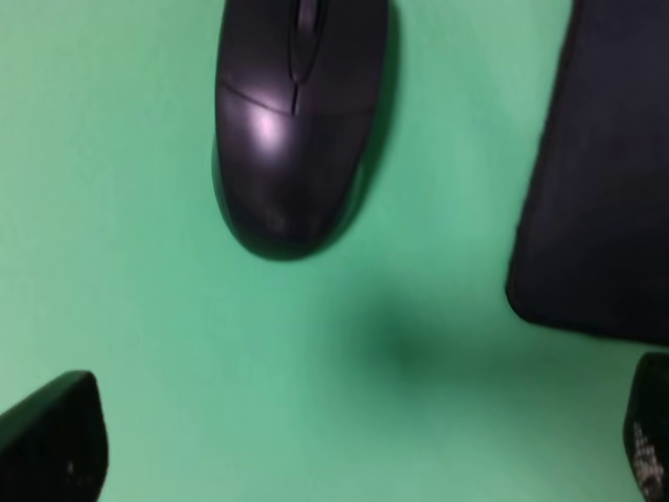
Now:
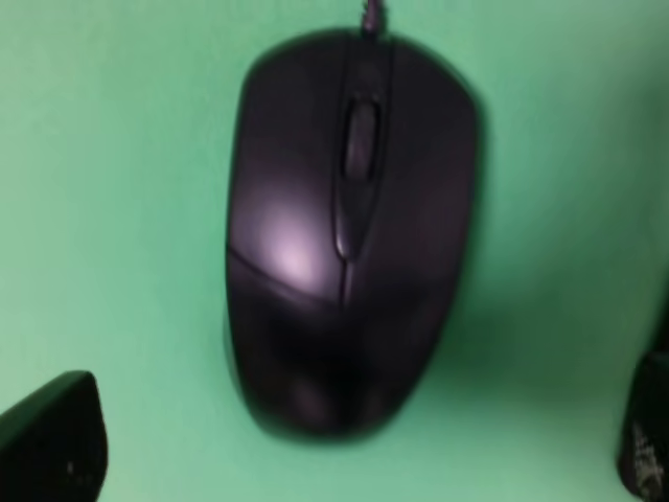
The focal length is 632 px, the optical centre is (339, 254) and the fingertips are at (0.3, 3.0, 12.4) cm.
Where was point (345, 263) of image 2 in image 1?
[297, 85]
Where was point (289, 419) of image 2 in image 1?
[258, 217]
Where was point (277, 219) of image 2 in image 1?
[251, 58]
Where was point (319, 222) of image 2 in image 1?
[279, 60]
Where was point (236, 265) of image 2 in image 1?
[223, 91]
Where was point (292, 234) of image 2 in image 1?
[261, 68]
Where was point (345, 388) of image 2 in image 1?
[297, 185]
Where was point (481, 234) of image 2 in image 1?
[398, 107]
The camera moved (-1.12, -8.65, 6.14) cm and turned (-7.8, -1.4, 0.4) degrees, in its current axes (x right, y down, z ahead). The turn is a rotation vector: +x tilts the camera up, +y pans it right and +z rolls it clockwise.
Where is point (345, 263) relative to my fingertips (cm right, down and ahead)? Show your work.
Match in image 1: (297, 85)
Lens distortion: small
With the camera's turn undone = (297, 85) rotated by (7.8, 1.4, -0.4) degrees = (309, -11)
Shift in y = -11 - 263 = -274 px
Pixels from centre = -11 - 254 = -265 px
Depth = (focal length · move down - pixels from centre · move ahead) / shift = (632 · (-8.65) - (-265) · 6.14) / (-274) = (-5466.8 - (-1627.1)) / (-274) = -3839.7 / (-274) = 14.0 cm
Right of the camera = (x - centre x) · depth / focal length = (345 - 339) · 14.0 / 632 = 0.1 cm
Down from the camera = (y - centre y) · depth / focal length = (263 - 254) · 14.0 / 632 = 0.2 cm
Offset = (right, down, depth) - fingertips = (0.1, 0.2, 14.0) - (0.3, 3.0, 12.4) = (-0.2, -2.8, 1.6) cm
Between the fingers? no
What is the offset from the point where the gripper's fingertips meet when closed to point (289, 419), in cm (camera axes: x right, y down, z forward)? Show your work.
Match in image 1: (258, 217)
Lens distortion: small
With the camera's turn undone = (258, 217) rotated by (7.8, 1.4, -0.4) degrees = (272, 130)
Shift in y = 130 - 419 = -289 px
Pixels from centre = 130 - 254 = -124 px
Depth = (focal length · move down - pixels from centre · move ahead) / shift = (632 · (-8.65) - (-124) · 6.14) / (-289) = (-5466.8 - (-761.36)) / (-289) = -4705.44 / (-289) = 16.3 cm
Right of the camera = (x - centre x) · depth / focal length = (289 - 339) · 16.3 / 632 = -1.3 cm
Down from the camera = (y - centre y) · depth / focal length = (419 - 254) · 16.3 / 632 = 4.3 cm
Offset = (right, down, depth) - fingertips = (-1.3, 4.3, 16.3) - (0.3, 3.0, 12.4) = (-1.6, 1.3, 3.9) cm
Between the fingers? no
